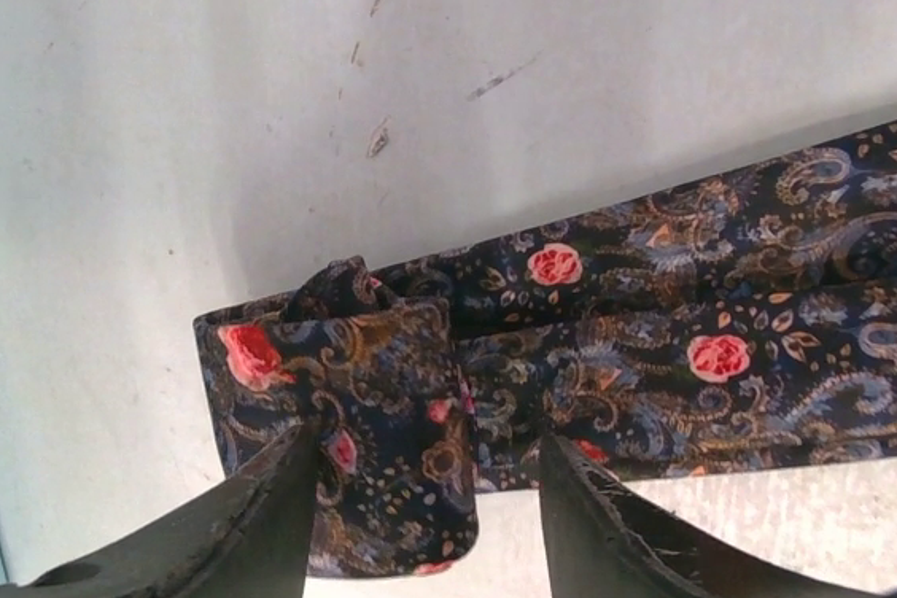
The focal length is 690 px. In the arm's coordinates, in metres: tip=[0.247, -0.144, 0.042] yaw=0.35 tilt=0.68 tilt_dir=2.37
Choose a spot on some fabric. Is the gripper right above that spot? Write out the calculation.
Fabric: pixel (824, 309)
Going straight down, the gripper lands at: (422, 451)
Gap right in the picture ≈ 0.078 m
Gap up in the picture ≈ 0.032 m
Picture right, in the arm's axes = (cos(yaw), sin(yaw)) = (cos(0.35), sin(0.35)) = (0.939, 0.343)
Picture up, in the arm's axes = (-sin(yaw), cos(yaw)) = (-0.343, 0.939)
Move = gap right · picture right + gap up · picture up = 0.078 · (0.939, 0.343) + 0.032 · (-0.343, 0.939) = (0.062, 0.057) m
Target = tip + move = (0.247, -0.144) + (0.062, 0.057) = (0.309, -0.087) m
Length of the move = √(0.062² + 0.057²) = 0.084 m
Lined up (within 0.02 m)? 0.084 ≥ 0.02, so no
